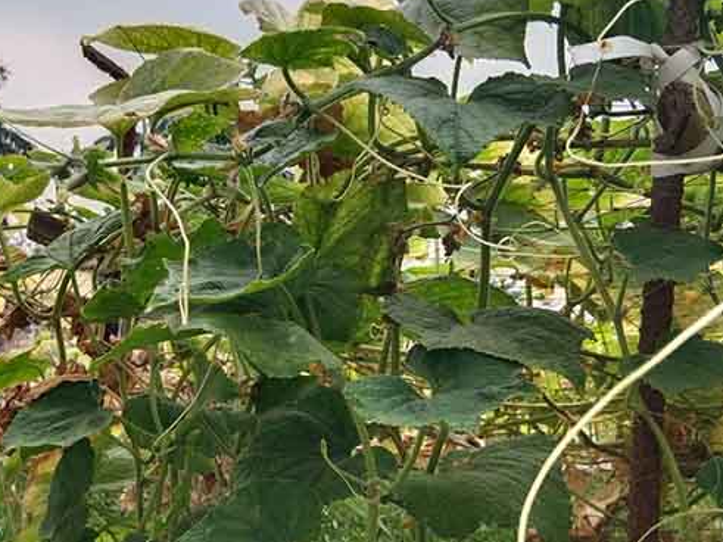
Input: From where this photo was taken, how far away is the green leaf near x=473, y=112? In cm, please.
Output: 109.1
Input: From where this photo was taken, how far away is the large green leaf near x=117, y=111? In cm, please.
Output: 115.0
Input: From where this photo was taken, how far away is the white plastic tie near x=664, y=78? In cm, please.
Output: 111.9
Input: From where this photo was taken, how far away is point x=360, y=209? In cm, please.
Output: 120.7
